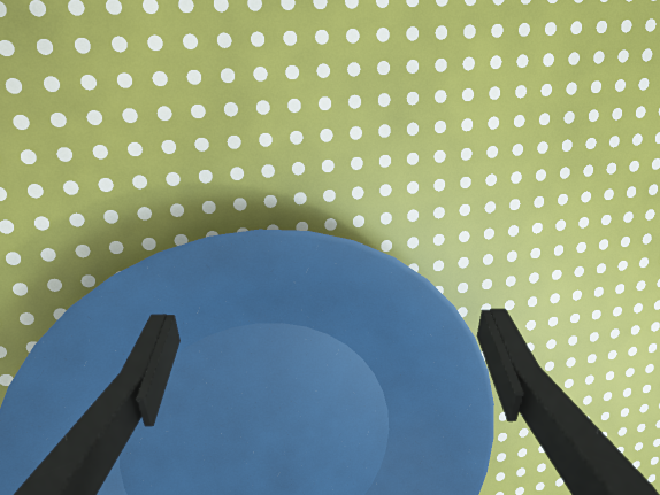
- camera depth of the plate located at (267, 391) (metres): 0.273
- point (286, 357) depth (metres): 0.271
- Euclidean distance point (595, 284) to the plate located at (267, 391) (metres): 0.194
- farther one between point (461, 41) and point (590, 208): point (590, 208)
